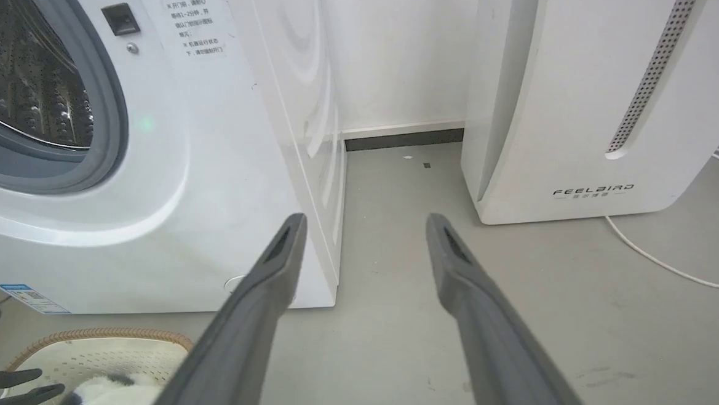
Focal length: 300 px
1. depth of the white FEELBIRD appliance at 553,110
The white FEELBIRD appliance at 553,110 is at a depth of 42.6cm.
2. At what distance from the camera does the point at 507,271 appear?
Seen from the camera, the point at 507,271 lies at a depth of 56.1cm.
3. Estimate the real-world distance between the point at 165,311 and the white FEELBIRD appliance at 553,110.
The Euclidean distance from the point at 165,311 to the white FEELBIRD appliance at 553,110 measures 73.0cm.
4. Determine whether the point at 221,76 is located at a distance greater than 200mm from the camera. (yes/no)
Yes
